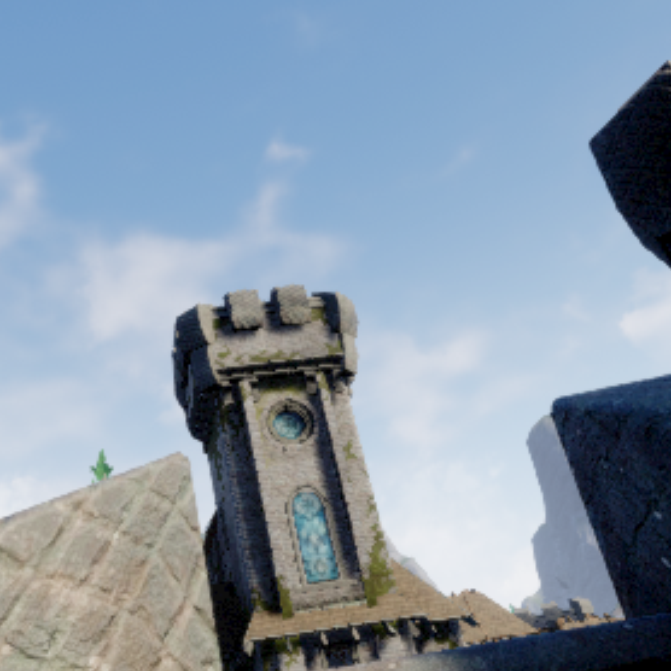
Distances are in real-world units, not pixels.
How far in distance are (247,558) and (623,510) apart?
28.9 m

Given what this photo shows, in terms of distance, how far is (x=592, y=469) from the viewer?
9.98 ft

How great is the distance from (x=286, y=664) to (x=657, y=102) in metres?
23.5

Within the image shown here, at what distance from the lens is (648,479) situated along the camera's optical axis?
2587 millimetres

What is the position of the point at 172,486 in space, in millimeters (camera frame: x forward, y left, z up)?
(2938, 652, -600)

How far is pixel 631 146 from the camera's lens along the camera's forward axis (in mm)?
11387

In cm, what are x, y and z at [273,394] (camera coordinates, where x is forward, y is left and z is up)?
(3365, 290, -268)

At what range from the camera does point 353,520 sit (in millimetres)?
31224

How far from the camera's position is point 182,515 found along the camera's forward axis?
2923 mm

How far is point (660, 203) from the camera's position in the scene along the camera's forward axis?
10964mm

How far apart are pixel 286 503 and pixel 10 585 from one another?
30.1m

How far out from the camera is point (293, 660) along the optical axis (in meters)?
28.3

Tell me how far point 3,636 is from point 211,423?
3297 cm

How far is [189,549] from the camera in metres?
2.88

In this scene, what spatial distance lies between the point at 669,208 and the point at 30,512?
33.6ft

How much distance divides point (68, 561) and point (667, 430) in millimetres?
1789

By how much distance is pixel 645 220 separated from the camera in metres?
11.0

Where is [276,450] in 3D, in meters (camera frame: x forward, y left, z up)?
(32.42, 2.69, -4.93)
